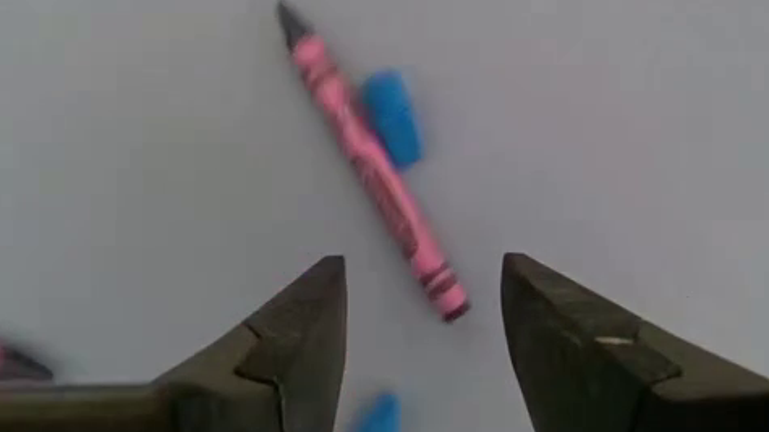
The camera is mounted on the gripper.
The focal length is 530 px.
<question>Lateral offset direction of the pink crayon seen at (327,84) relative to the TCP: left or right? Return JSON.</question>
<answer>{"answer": "left"}</answer>
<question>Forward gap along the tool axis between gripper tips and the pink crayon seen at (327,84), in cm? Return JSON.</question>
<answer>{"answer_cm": 4.2}</answer>
